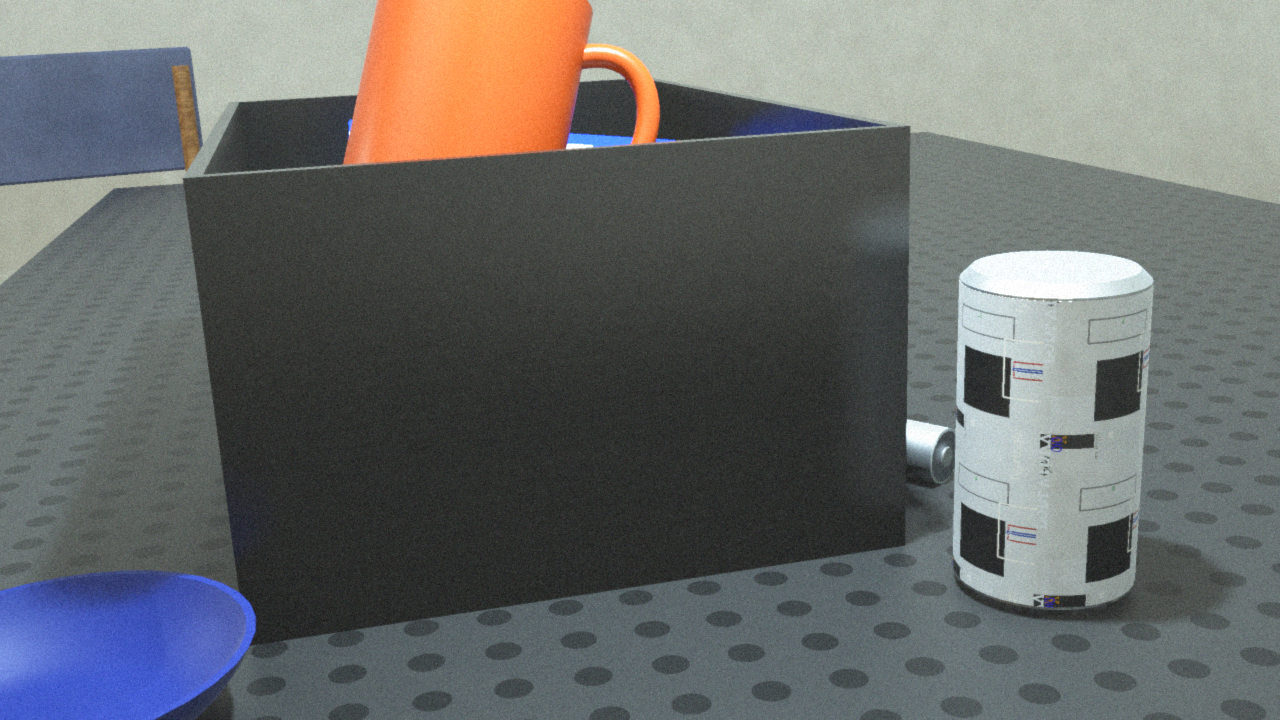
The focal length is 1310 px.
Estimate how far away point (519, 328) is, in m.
0.472
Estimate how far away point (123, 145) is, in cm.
218.4
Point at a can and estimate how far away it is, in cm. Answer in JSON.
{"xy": [1050, 428], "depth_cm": 45.0}
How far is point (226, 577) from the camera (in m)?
0.535
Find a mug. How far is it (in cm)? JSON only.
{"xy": [481, 79], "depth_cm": 50.8}
